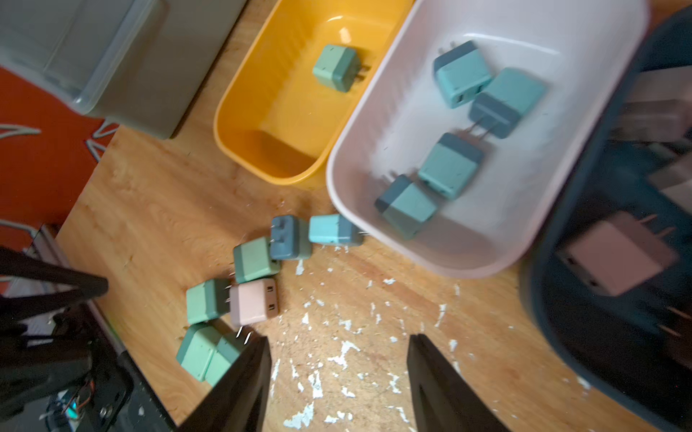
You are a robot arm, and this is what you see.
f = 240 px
What's the distance between the gripper's fingertips and the teal plug @ column 337, row 68?
A. 0.49 metres
B. 0.09 metres
C. 0.28 metres
D. 0.16 metres
C

